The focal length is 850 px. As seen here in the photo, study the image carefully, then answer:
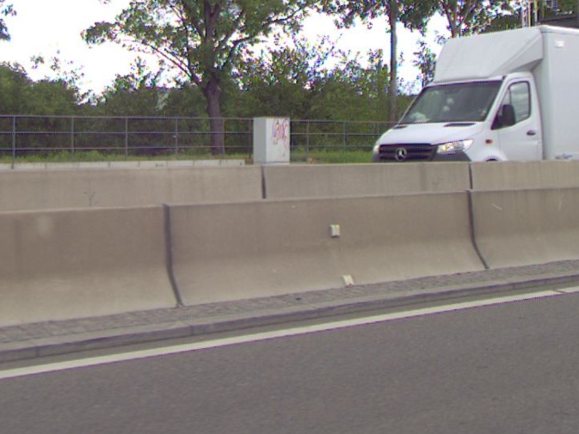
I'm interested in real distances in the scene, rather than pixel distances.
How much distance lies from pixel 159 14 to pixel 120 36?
375 cm

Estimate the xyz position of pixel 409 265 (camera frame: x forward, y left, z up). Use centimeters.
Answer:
(806, -104, -40)

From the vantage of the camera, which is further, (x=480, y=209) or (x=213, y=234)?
(x=480, y=209)

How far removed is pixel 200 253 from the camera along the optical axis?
6707 mm

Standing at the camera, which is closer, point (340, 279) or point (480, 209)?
point (340, 279)

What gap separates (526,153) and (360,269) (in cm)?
570

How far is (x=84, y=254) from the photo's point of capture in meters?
6.05

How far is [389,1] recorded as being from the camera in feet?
132

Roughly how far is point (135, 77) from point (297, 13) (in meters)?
8.01

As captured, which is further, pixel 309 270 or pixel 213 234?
pixel 309 270

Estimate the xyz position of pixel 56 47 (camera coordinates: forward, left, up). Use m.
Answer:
(34.08, 9.72, 6.76)

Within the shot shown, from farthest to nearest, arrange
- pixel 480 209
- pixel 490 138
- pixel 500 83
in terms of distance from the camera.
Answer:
pixel 500 83
pixel 490 138
pixel 480 209

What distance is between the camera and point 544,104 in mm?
15198

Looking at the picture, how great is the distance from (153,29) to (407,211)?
31136 millimetres

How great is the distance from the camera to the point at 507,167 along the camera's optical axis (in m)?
12.2

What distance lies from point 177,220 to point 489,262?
3.51 metres

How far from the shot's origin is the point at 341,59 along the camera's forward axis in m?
43.8

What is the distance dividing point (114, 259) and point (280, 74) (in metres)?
33.1

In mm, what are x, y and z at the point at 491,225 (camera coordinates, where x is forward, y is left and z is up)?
(9066, -1973, -57)

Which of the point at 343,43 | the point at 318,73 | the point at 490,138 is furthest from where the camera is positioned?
the point at 343,43

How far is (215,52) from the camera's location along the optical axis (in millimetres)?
34187

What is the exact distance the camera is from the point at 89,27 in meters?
37.1

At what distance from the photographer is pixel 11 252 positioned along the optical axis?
224 inches
